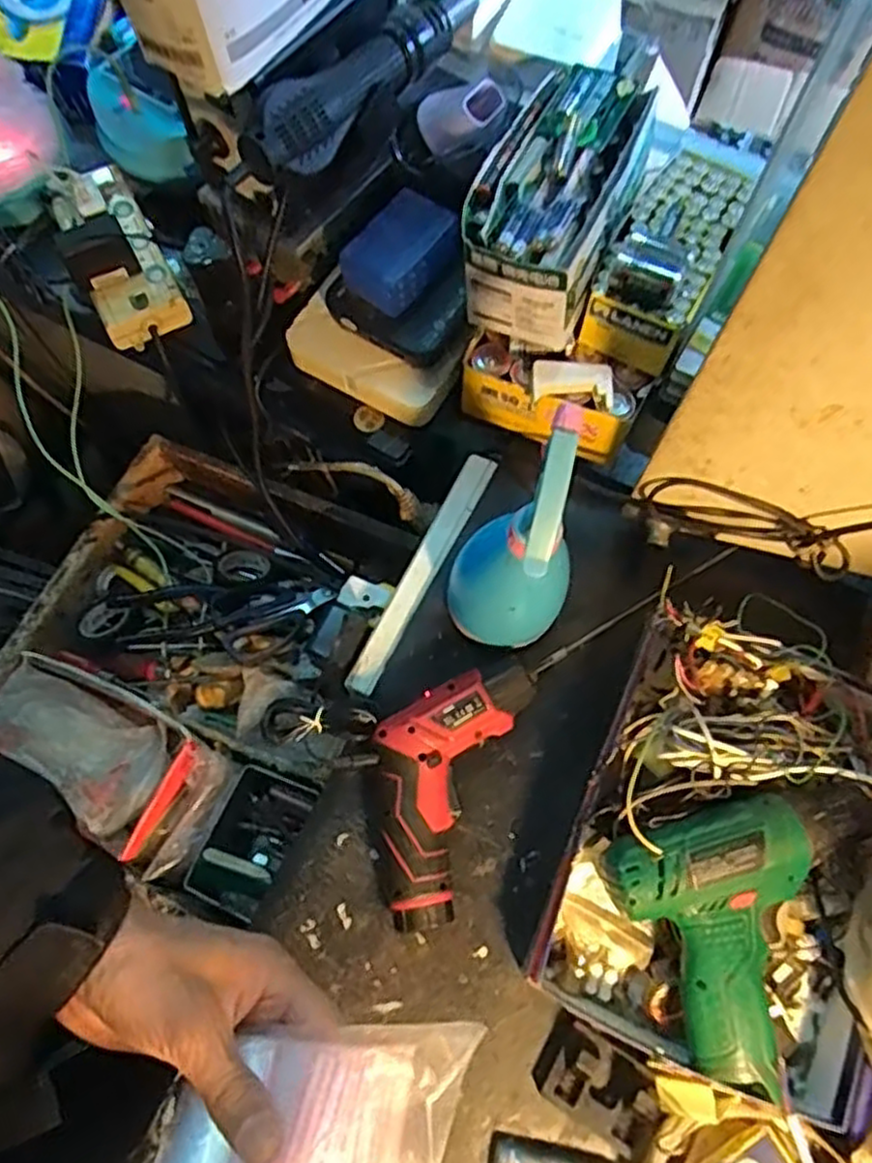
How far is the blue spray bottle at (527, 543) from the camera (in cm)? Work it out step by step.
Opposite edges: (582, 417), (447, 609)
True size ≈ 15.1 cm
Size in pixels = sqrt((582 - 447)^2 + (609 - 417)^2) = 235 px
Focal length ≈ 740 px
Distance = focal length * true size / size in pixels = 740 * 15.1 / 235 = 47.5 cm
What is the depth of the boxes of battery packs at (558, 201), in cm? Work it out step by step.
Opposite edges: (649, 49), (518, 348)
True size ≈ 24.1 cm
Size in pixels = sqrt((649 - 518)^2 + (348 - 49)^2) = 326 px
Distance = focal length * true size / size in pixels = 740 * 24.1 / 326 = 54.7 cm
